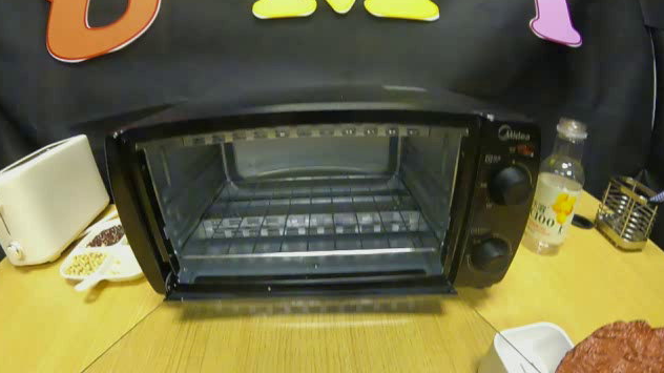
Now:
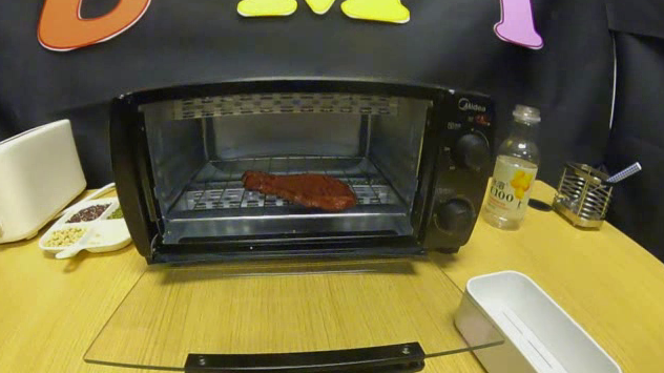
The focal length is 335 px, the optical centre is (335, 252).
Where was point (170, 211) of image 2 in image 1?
[186, 243]
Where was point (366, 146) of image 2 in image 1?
[396, 163]
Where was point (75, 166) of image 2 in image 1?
[95, 182]
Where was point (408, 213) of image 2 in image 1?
[439, 250]
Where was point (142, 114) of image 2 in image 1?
[141, 152]
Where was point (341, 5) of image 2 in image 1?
[365, 3]
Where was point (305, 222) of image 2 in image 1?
[328, 259]
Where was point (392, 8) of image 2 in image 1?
[419, 5]
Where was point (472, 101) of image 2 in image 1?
[514, 128]
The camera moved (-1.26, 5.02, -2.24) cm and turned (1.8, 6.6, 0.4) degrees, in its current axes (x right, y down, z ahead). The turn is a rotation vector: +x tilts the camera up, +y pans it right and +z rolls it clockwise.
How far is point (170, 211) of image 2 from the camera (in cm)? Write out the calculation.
Same point in image 1: (186, 243)
Lens distortion: too large to triangulate
Depth ≈ 30.9 cm
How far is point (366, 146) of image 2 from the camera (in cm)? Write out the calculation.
Same point in image 1: (396, 163)
Lens distortion: too large to triangulate
Depth ≈ 48.8 cm
